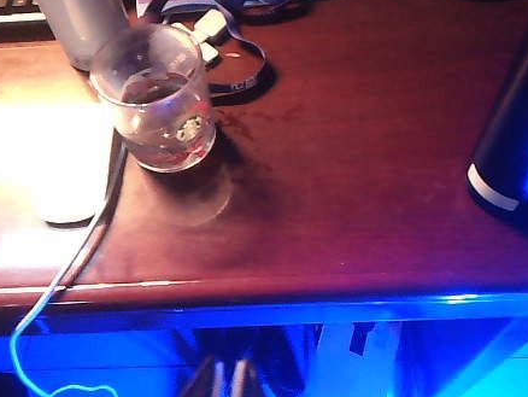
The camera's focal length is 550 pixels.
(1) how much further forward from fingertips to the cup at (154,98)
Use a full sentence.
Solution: Only counting the approach direction, the cup at (154,98) is forward of the fingertip plane by 30.1 cm.
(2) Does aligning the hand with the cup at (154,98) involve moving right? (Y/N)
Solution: N.
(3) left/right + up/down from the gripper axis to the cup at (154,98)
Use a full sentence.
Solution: To center the cup at (154,98) on the tool axis, the gripper moves 8.7 cm to the left and 8.2 cm down.
